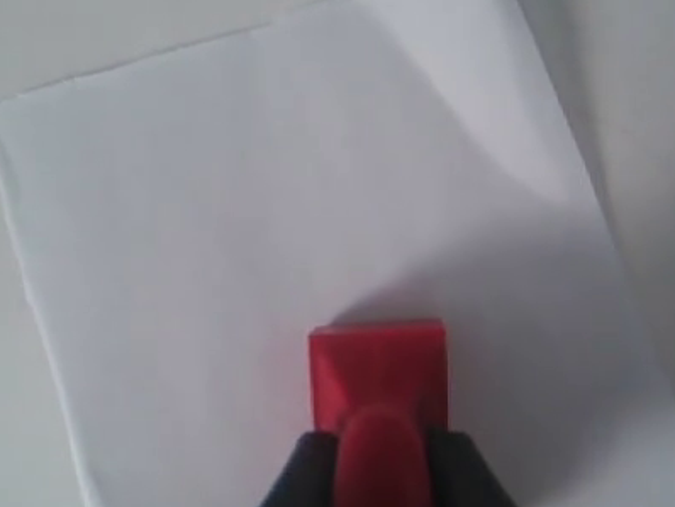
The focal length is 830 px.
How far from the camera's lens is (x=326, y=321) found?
0.438 feet

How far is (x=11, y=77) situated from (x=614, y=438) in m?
0.111

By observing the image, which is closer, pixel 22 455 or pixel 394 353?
pixel 394 353

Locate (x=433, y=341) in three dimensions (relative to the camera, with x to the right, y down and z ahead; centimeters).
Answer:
(1.3, 1.2, 11.6)

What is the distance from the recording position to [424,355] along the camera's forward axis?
116 millimetres

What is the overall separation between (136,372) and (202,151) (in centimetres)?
3.7

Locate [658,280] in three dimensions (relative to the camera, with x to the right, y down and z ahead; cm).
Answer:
(5.0, 0.4, 12.9)

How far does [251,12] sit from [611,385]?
8.2 cm

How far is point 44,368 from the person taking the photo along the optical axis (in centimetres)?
13.6

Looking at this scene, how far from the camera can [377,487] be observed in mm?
95

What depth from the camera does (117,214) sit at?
0.443 ft

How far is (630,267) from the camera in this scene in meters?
0.129

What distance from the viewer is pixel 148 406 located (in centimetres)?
13.5

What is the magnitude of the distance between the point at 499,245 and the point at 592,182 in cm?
1.7

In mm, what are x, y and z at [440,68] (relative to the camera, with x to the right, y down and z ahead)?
(16, -29, 131)

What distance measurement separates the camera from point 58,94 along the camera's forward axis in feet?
0.445

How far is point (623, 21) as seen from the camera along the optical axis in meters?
0.128

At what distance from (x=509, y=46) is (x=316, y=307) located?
0.167 ft
